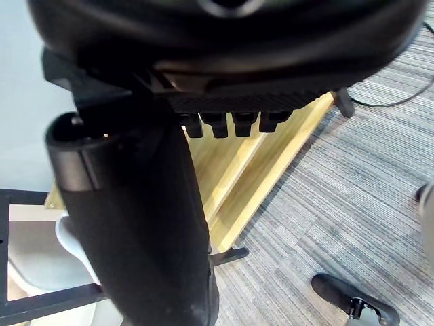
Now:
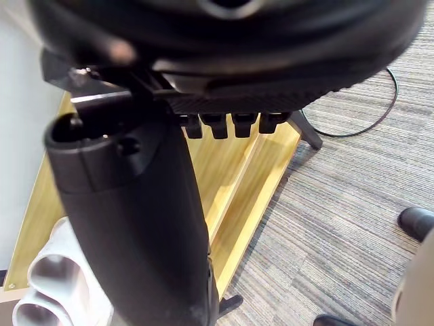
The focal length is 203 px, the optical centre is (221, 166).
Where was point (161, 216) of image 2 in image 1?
on the gripper
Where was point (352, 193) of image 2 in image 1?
[375, 165]
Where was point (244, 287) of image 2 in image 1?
[251, 242]
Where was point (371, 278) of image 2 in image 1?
[376, 245]
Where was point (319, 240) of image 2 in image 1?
[331, 206]
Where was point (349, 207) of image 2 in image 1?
[368, 178]
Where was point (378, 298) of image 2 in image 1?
[380, 263]
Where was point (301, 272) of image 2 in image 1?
[308, 233]
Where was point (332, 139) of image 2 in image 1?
[365, 108]
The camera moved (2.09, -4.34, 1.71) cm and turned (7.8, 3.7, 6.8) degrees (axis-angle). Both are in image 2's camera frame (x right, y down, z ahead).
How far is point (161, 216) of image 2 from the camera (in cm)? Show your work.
Same point in image 1: it moves with the camera, so can't triangulate
Estimated depth ~ 5.7 cm
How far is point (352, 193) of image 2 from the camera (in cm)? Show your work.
Same point in image 1: (375, 165)
Lens distortion: small
Without the rotation = (375, 165) rotated by (-7.8, -3.7, -6.8) degrees = (356, 175)
Shift in y = 175 - 193 = -18 px
Pixels from centre = 175 - 166 = 9 px
Depth = (focal length * move down - pixels from centre * move ahead) / shift = (203 * (-4.34) - 9 * 1.71) / (-18) = (-881.02 - 15.39) / (-18) = -896.41 / (-18) = 49.8 cm
